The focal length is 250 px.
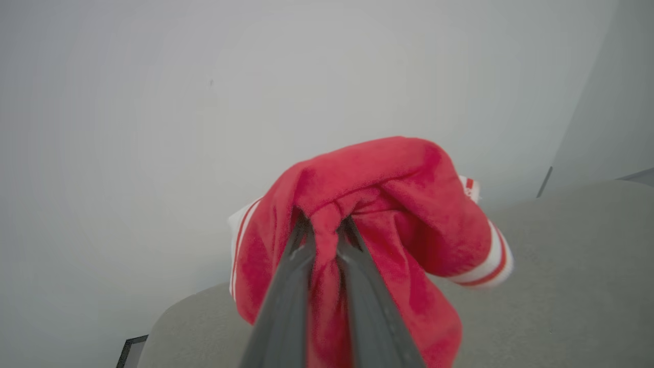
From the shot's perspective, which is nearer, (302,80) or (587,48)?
(302,80)

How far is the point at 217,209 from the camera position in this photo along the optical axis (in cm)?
55.4

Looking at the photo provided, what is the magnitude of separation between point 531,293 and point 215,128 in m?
0.59

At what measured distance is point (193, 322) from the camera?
0.45 m

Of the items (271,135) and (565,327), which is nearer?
(565,327)

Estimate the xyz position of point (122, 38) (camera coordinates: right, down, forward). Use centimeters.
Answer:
(-30.0, -23.2, 35.0)

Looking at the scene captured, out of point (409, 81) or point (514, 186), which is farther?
point (514, 186)

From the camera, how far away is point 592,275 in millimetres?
378

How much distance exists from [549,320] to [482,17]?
1.669 feet

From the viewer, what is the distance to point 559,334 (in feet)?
1.06

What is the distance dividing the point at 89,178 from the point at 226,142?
10.90 inches

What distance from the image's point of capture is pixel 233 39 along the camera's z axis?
38.1cm

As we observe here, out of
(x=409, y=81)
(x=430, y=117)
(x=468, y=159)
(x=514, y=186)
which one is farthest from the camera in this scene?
(x=514, y=186)

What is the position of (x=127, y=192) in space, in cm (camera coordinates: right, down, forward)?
(-40.2, -0.6, 49.3)

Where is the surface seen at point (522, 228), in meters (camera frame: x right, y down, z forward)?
(0.388, 0.064, 0.482)

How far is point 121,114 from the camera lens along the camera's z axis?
1.340 feet

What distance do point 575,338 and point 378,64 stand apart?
0.51 m

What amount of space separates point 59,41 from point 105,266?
0.51 metres

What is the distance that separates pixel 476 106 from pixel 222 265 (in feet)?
2.38

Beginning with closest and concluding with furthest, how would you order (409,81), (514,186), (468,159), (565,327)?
(565,327), (409,81), (468,159), (514,186)

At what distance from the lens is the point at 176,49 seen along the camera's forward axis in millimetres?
373

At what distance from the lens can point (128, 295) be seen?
63.7 centimetres

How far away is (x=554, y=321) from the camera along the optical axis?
1.108 ft
